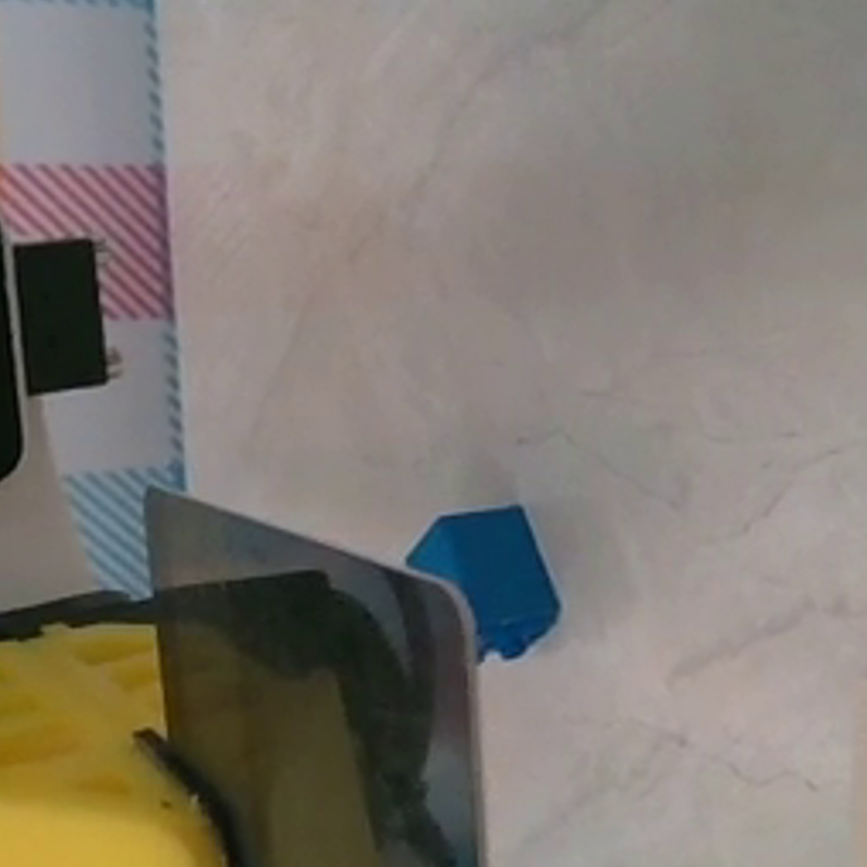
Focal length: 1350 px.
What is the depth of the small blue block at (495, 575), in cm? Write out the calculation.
True span ~ 4.8 cm
Opposite edges: (452, 517), (542, 638)
Span in pixels = sqrt((542 - 452)**2 + (638 - 517)**2) = 151 px
Distance from the camera = focal length * true span / span in pixels = 1350 * 4.8 / 151 = 42.9 cm
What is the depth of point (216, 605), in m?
0.113
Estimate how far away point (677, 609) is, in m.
0.377
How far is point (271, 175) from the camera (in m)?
0.591
